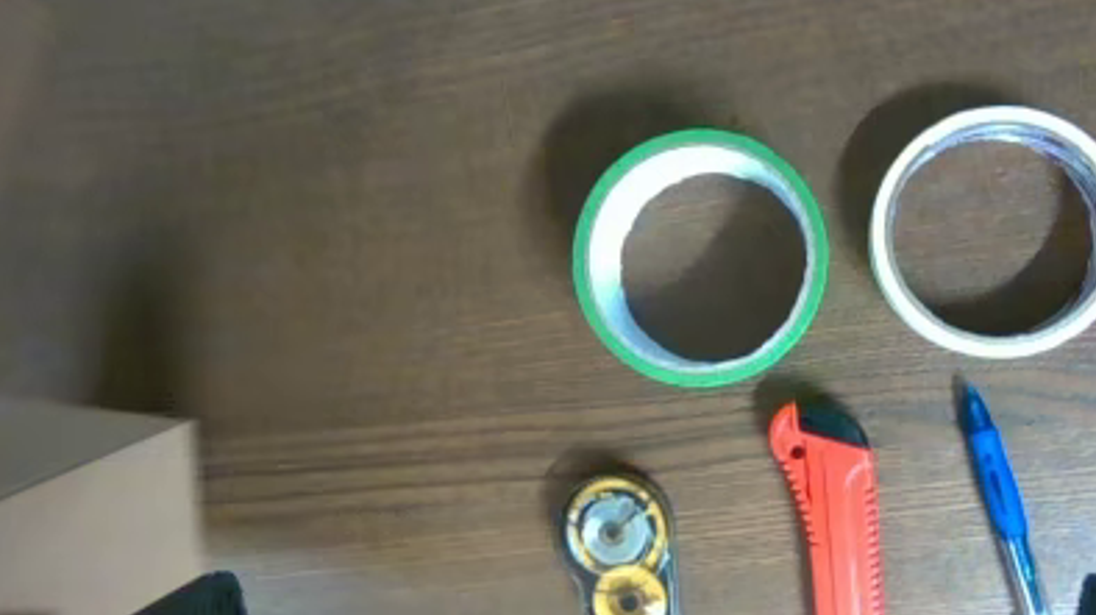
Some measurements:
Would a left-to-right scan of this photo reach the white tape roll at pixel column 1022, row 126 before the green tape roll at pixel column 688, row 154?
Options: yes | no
no
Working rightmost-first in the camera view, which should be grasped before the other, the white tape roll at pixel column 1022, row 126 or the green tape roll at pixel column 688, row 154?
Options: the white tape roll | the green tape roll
the white tape roll
